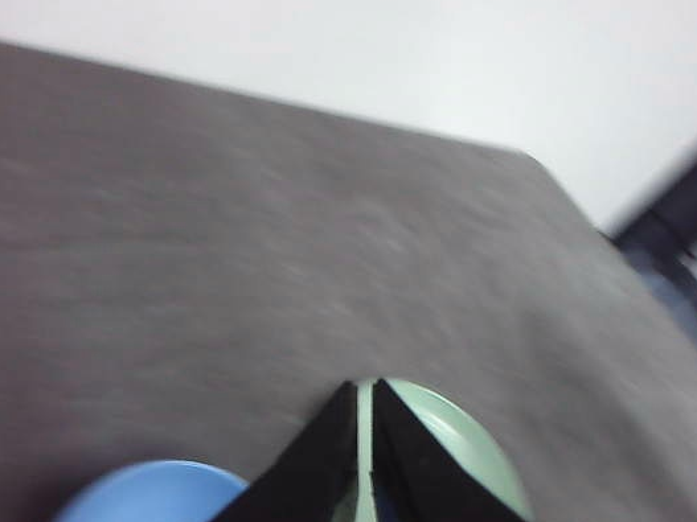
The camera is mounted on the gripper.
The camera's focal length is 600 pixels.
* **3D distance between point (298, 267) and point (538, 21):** 24.4 inches
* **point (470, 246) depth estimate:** 33.0 inches
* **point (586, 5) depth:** 38.1 inches
